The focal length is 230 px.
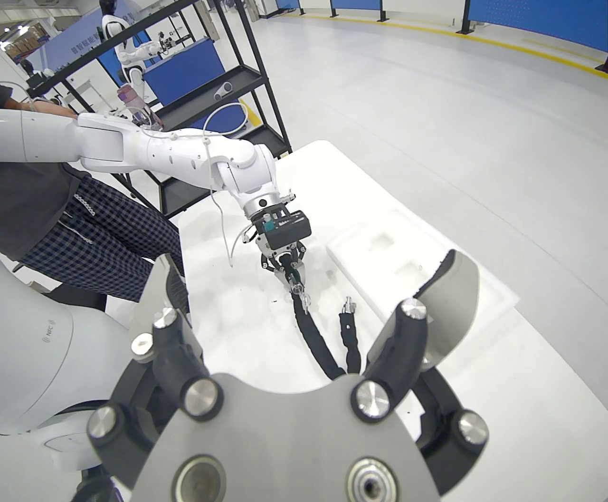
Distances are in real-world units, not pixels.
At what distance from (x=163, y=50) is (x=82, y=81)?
2.752 metres

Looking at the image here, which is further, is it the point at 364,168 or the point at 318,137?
the point at 318,137

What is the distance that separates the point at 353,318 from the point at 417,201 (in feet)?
3.488

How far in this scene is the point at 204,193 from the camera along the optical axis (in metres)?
1.218

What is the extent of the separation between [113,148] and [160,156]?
0.086 metres

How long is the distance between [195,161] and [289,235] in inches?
8.35

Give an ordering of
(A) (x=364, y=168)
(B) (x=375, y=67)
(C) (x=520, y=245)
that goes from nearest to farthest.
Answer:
(C) (x=520, y=245) → (A) (x=364, y=168) → (B) (x=375, y=67)

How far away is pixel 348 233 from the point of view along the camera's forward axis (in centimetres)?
52.8

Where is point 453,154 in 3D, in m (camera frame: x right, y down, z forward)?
(0.995, -0.562, 1.355)

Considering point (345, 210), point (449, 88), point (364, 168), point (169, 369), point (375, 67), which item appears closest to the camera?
point (169, 369)

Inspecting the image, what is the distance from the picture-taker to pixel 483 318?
357 millimetres

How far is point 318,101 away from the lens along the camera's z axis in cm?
216.8

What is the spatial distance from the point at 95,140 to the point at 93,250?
494 mm

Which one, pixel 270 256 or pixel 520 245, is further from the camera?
pixel 520 245

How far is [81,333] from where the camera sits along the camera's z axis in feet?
1.270

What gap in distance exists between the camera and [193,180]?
0.409 metres

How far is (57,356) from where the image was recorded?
1.096 feet

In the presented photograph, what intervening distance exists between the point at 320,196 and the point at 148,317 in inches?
23.82

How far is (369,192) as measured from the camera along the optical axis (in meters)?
0.609

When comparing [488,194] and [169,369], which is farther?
[488,194]

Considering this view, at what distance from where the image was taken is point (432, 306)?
0.077 metres

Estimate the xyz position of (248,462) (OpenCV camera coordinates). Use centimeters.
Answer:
(-1.0, 4.9, 4.8)

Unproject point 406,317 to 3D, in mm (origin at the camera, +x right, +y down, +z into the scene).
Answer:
(37, 24, 74)
